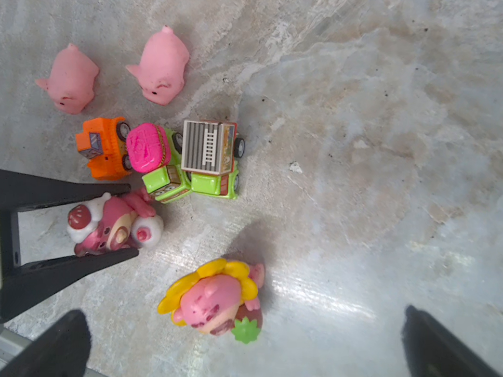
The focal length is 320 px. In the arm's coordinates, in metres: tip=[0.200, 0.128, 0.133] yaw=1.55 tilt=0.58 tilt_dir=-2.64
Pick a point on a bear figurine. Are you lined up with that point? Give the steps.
Bear figurine: pixel (108, 227)
Going straight down, the gripper lands at: (303, 230)
Gap right in the picture ~ -0.114 m
Gap up in the picture ~ 0.005 m
Picture right, in the arm's axes = (cos(yaw), sin(yaw)) = (cos(1.55), sin(1.55)) = (0.021, 1.000)
Picture up, in the arm's axes = (-sin(yaw), cos(yaw)) = (-1.000, 0.021)
Move = gap right * picture right + gap up * picture up = -0.114 * (0.021, 1.000) + 0.005 * (-1.000, 0.021) = (-0.007, -0.114) m
Goal = tip + move = (0.200, 0.128) + (-0.007, -0.114) = (0.193, 0.014) m
Distance to move = sqrt((-0.007)**2 + (-0.114)**2) = 0.114 m
Lined up (within 0.02 m)? 0.114 >= 0.02, so no
